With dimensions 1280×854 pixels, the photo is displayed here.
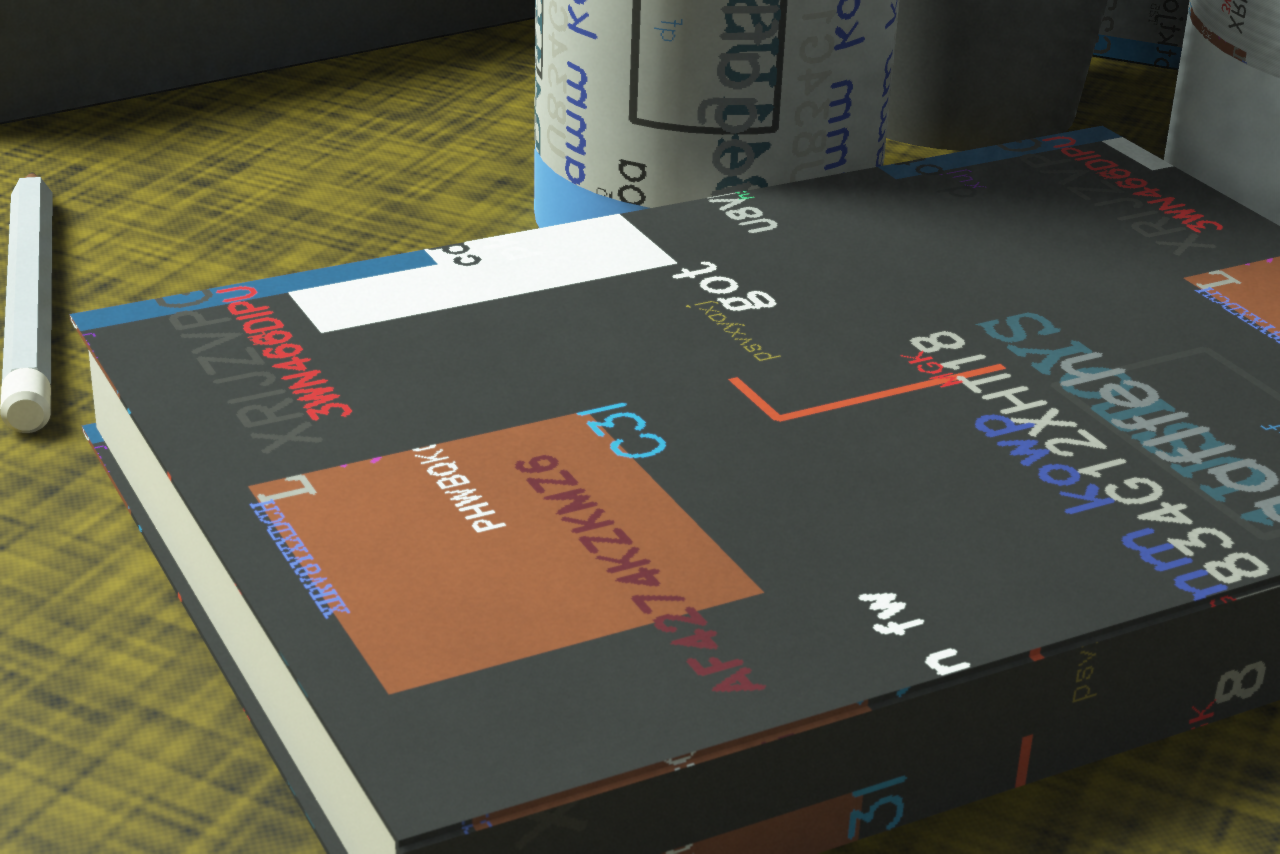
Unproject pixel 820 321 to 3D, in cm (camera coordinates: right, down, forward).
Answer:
(2.8, -1.7, 34.4)

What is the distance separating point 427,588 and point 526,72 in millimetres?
239

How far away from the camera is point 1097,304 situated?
1.157 ft

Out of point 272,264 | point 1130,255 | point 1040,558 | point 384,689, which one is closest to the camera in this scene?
point 384,689

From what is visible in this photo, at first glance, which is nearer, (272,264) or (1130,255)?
(1130,255)

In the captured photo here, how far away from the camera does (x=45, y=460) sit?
0.340m

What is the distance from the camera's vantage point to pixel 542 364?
12.94 inches

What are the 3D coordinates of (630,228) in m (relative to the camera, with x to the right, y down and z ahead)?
(-0.002, -0.034, 0.372)

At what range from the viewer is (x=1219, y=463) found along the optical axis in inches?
12.20

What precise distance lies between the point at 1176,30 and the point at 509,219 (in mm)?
176

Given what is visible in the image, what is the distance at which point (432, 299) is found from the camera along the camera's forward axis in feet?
1.136

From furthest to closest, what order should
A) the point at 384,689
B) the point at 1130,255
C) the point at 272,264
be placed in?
the point at 272,264, the point at 1130,255, the point at 384,689

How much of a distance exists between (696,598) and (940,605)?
0.101ft

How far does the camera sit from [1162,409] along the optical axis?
0.323m

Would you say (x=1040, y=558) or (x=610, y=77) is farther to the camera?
(x=610, y=77)

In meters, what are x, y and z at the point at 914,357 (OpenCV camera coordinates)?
(0.042, -0.011, 0.335)

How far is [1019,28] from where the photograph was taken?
44.5cm

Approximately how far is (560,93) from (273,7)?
0.364 feet

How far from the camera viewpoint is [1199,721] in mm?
290

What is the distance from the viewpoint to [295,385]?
0.321m

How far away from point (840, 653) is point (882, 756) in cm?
1.3

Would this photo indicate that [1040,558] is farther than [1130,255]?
No

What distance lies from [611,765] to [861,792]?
0.117 ft
